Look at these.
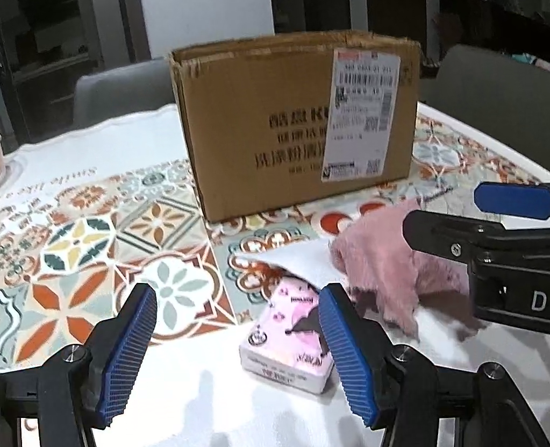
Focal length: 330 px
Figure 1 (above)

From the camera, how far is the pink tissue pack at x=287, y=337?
Around 17.6cm.
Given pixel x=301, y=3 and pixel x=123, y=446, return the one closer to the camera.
Pixel x=123, y=446.
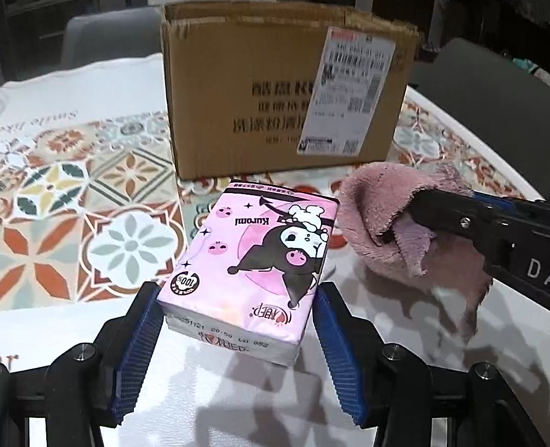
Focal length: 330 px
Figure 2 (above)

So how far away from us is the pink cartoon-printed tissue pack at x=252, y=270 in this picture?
Around 12.1cm.
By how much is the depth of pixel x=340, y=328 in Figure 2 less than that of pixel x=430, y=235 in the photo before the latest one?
3.5cm.
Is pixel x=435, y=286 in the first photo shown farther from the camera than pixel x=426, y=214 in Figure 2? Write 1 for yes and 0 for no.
1
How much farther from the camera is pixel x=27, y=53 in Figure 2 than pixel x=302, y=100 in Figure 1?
204.0cm.
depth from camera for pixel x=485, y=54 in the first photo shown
Around 48.9cm.
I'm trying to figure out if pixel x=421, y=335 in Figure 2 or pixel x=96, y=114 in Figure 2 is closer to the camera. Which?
Pixel x=421, y=335 in Figure 2.
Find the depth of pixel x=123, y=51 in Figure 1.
Around 127.8cm.
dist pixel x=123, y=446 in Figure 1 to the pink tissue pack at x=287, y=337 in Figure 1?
Around 11.6cm.
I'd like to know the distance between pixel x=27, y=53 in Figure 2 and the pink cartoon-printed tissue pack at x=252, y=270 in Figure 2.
Around 369.8cm.
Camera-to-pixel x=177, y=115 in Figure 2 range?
Around 25.1cm.
